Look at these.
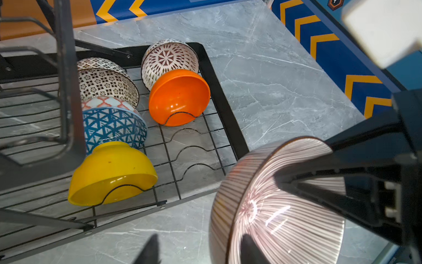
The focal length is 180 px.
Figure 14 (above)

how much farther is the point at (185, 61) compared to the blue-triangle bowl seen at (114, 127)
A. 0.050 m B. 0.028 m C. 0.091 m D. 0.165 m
C

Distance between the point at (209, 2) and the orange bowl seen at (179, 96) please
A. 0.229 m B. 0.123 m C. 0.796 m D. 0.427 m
D

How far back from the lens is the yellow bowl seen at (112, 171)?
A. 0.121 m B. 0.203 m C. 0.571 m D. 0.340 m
B

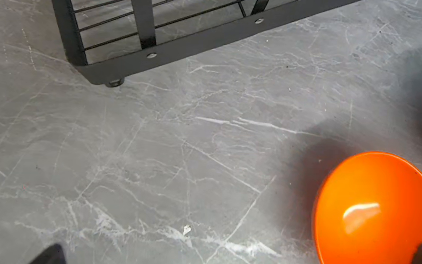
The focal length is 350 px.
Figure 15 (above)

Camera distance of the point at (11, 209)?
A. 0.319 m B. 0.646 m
A

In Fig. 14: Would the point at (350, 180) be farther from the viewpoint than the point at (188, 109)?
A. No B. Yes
A

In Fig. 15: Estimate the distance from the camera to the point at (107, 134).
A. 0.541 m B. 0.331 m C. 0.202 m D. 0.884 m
B

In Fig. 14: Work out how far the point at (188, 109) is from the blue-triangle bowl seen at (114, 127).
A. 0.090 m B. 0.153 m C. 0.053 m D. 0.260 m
B

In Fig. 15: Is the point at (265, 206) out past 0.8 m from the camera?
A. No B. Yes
A

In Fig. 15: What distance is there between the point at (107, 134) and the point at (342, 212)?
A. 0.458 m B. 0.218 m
B

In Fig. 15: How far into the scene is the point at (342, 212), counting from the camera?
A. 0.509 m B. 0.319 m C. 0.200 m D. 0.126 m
B

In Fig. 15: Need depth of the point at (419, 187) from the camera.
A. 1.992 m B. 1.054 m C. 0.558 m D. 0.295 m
D

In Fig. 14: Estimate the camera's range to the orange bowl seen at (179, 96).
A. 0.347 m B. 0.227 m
A

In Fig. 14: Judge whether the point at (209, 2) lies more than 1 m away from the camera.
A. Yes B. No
B

